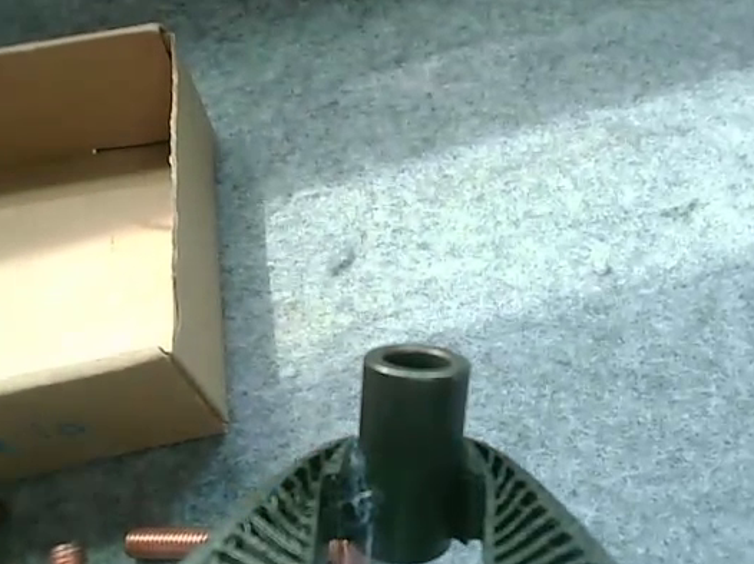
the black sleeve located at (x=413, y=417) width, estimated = 19 mm
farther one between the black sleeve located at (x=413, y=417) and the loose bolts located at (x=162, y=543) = The loose bolts
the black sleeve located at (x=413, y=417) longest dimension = 40 mm
